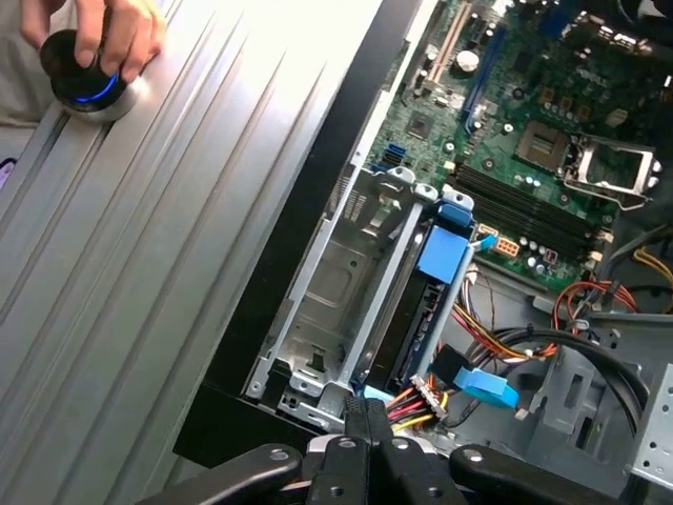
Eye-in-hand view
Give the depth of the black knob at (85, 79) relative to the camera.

I'd say 34.5 centimeters.

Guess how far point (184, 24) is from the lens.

Estimated at 39.9 centimeters.

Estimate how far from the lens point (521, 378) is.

The depth is 37.1 centimeters.

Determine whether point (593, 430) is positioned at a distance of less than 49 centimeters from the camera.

Yes

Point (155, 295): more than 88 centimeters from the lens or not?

No

